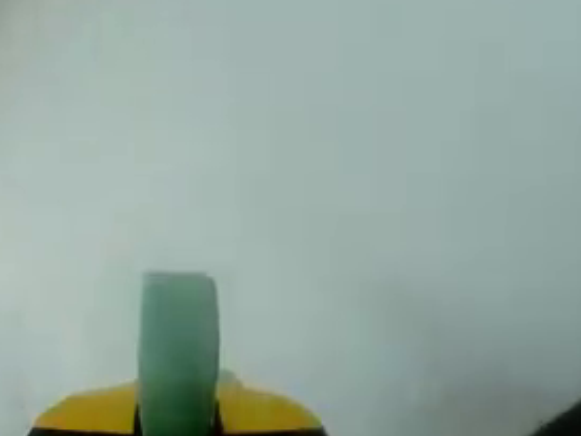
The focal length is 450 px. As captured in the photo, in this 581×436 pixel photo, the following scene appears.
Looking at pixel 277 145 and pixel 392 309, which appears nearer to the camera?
pixel 392 309

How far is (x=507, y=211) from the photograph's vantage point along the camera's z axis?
455 mm

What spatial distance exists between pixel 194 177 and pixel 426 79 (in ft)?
1.166

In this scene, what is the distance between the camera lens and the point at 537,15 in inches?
17.08

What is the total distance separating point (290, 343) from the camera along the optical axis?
56.3 centimetres

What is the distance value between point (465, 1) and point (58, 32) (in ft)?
2.749

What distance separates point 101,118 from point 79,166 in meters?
0.104

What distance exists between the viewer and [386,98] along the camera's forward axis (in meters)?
0.524

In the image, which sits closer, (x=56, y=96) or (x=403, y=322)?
(x=403, y=322)

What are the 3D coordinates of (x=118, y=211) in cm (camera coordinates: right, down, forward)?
(-28.9, -0.9, 72.1)

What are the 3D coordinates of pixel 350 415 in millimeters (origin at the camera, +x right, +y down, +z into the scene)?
(84, 241, 517)

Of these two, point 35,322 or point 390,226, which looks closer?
point 390,226

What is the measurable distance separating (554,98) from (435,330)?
0.285m

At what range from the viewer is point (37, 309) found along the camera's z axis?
0.812 meters

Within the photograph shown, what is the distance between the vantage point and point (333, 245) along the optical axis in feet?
1.796

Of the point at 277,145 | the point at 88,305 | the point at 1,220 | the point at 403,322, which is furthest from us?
the point at 1,220

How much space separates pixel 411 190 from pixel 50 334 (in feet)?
2.373

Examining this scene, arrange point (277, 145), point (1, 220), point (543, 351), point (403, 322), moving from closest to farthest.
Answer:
point (543, 351) < point (403, 322) < point (277, 145) < point (1, 220)

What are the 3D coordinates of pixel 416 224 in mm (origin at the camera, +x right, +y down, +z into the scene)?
(145, 9, 503)

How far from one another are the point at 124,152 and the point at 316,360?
0.463 metres

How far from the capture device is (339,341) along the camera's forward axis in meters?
0.535

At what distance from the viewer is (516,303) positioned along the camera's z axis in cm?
44.4

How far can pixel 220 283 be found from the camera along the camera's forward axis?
2.027 feet
